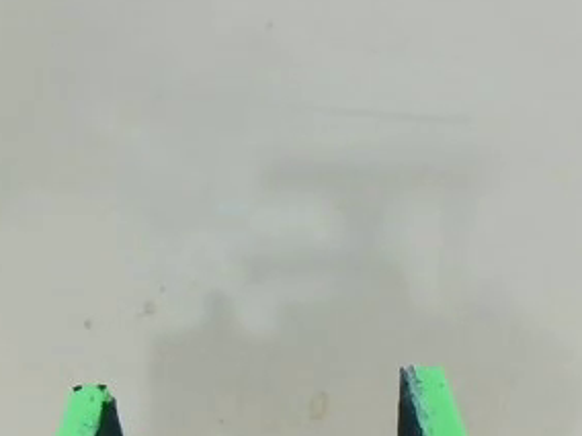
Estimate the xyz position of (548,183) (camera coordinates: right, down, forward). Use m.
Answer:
(0.099, -0.014, 0.277)

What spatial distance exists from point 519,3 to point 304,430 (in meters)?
0.187

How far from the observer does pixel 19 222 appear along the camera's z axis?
269mm

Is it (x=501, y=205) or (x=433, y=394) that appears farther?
(x=501, y=205)

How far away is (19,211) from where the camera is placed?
0.269 meters

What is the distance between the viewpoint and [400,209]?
27.9cm

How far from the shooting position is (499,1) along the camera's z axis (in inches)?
11.03

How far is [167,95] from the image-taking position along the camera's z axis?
285 millimetres

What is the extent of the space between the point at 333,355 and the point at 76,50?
15.3 cm

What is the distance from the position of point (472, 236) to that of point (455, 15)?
8.6cm

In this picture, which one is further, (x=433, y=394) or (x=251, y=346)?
(x=251, y=346)

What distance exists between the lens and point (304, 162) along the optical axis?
0.931ft

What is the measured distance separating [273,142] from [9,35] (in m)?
0.112

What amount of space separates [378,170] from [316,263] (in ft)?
0.137

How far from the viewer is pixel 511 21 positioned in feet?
0.917

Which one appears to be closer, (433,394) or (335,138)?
(433,394)

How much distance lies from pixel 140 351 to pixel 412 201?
119 millimetres

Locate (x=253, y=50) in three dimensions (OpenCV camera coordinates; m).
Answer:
(-0.014, -0.066, 0.287)

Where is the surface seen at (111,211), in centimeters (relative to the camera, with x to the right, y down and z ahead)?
(-6.7, -0.3, 27.5)

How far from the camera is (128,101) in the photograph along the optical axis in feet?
0.921

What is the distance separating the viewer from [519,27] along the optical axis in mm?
279
